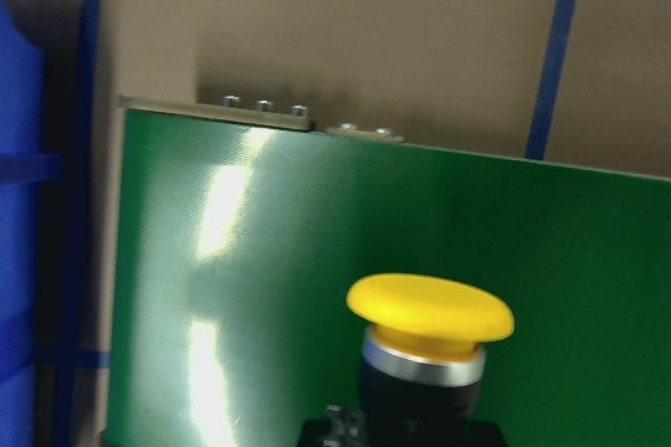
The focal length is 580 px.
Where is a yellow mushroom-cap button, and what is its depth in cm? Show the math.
Pixel: (428, 317)
Edges: (347, 301), (510, 333)
Apparent size = √((510 - 347)² + (333 - 301)²) = 166 px
Actual size ≈ 4.2 cm
Depth = focal length · actual size / apparent size = 580 · 4.2 / 166 = 14.7 cm
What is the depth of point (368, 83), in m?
0.299
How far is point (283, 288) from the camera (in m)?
0.249
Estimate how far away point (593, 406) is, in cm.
25.7
